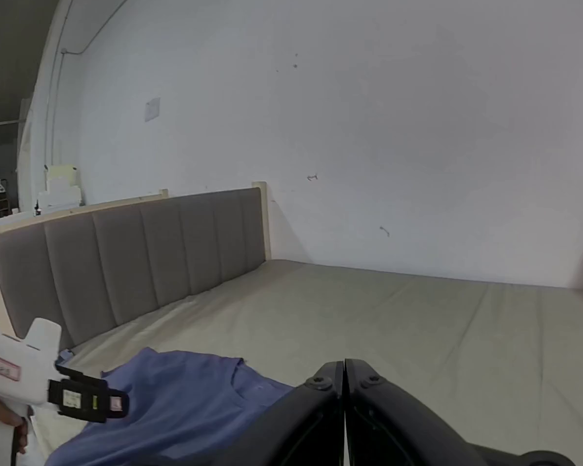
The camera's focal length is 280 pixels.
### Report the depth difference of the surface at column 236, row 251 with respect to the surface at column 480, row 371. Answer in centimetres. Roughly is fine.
It's 79 cm deeper.

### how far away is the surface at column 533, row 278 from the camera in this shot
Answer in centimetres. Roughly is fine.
It's about 77 cm away.

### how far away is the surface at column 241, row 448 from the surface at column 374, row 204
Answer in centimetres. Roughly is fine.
~112 cm

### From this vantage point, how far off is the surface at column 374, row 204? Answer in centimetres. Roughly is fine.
Roughly 110 cm from the viewpoint.

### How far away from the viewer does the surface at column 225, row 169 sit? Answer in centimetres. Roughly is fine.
Looks like 152 cm.

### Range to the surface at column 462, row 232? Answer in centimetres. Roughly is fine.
Looks like 92 cm.

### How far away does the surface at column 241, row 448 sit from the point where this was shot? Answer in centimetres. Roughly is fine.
The depth is 5 cm.

